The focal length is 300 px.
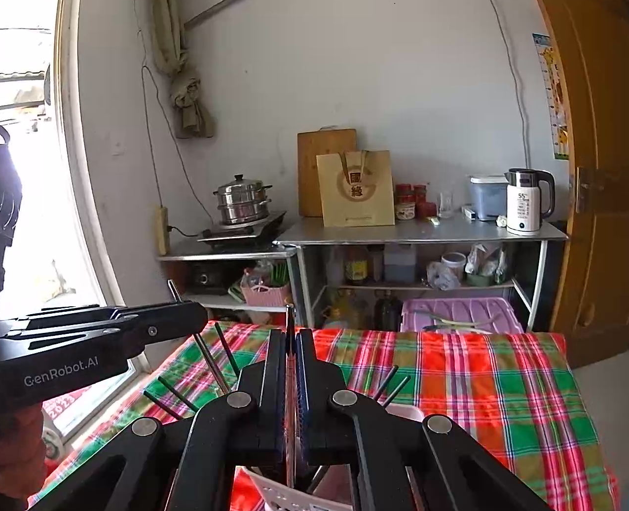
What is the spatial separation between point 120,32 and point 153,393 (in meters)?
1.60

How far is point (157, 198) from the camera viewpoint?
4.450 ft

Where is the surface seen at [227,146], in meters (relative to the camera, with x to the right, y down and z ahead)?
(-0.483, -0.622, 1.599)

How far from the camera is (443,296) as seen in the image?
140.1 cm

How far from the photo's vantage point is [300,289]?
4.160ft

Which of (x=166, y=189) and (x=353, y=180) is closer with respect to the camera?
(x=353, y=180)

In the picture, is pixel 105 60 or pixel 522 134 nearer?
pixel 105 60

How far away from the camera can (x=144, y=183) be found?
127.3 centimetres

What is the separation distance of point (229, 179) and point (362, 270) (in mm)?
898

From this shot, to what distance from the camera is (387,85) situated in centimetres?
129.1

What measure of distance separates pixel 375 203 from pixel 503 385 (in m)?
0.96

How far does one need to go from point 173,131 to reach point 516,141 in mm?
1791

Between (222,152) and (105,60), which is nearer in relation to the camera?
(105,60)

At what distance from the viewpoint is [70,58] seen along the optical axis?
2.641 ft

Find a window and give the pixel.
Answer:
[5,51]

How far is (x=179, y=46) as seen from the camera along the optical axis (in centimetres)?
121.6

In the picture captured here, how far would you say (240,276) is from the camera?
1.46 m

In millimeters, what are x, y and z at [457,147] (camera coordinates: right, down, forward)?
(702, -520, 1294)
